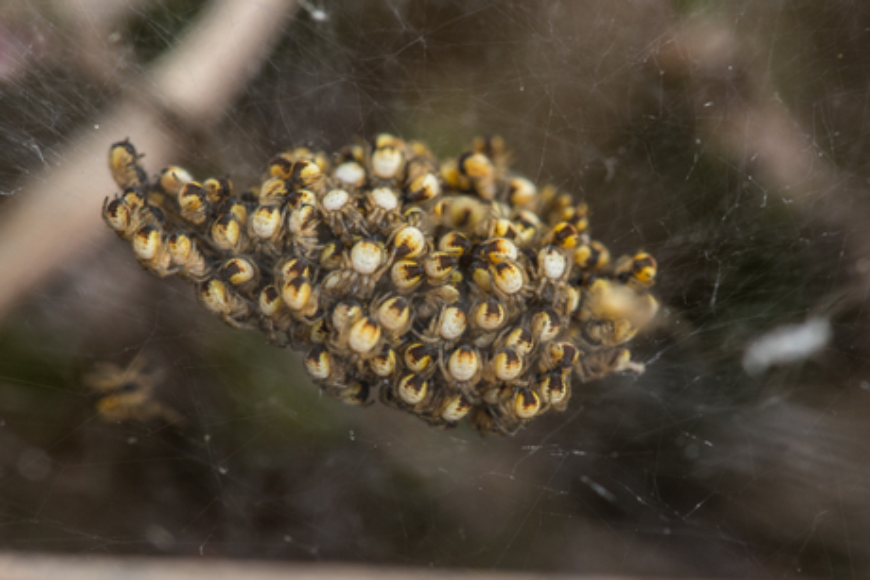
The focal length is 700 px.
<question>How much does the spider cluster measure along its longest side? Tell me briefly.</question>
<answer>Maybe 0.018 m.</answer>
